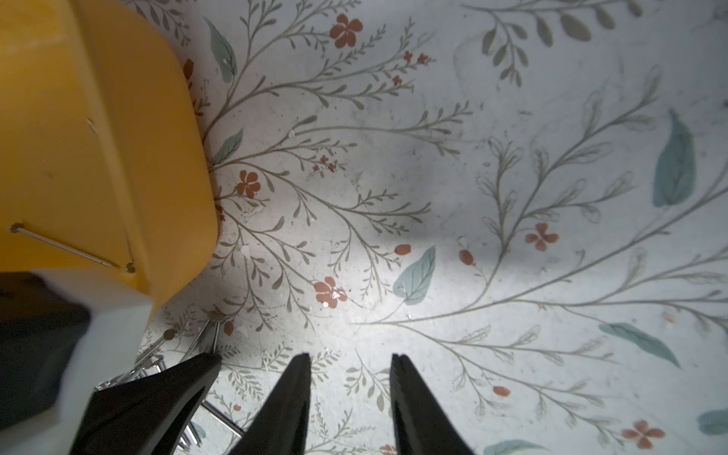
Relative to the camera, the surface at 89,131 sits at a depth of 6.6 inches.
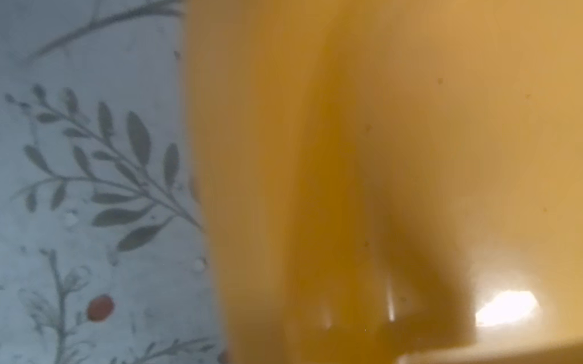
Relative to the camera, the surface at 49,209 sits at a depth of 4.4 inches.
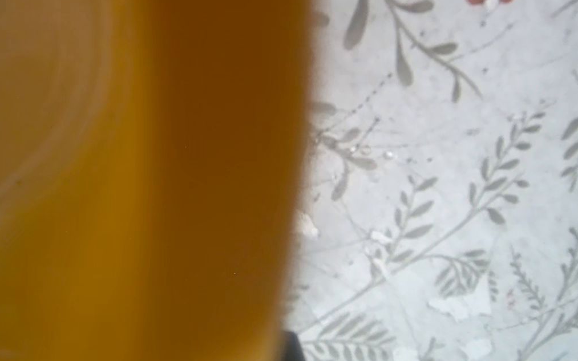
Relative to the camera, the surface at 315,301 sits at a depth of 4.0 inches.
